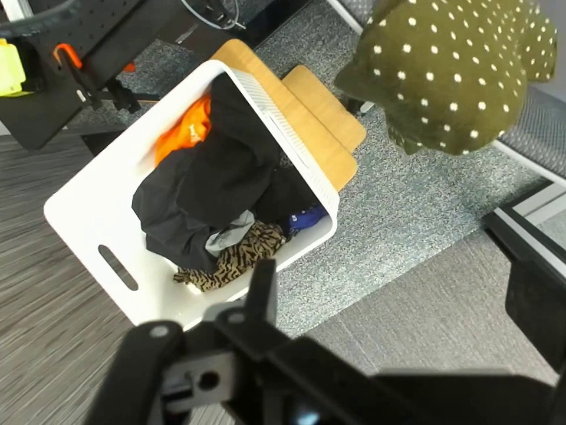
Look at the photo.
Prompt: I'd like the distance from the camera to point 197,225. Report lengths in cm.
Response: Roughly 71.8 cm

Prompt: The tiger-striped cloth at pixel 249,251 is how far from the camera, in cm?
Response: Roughly 75.0 cm

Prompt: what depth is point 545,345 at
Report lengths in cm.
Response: Roughly 12.8 cm

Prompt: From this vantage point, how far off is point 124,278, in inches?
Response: Roughly 30.5 in

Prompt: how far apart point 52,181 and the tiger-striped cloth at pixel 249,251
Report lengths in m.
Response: Roughly 0.648 m

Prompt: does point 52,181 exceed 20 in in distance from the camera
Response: Yes

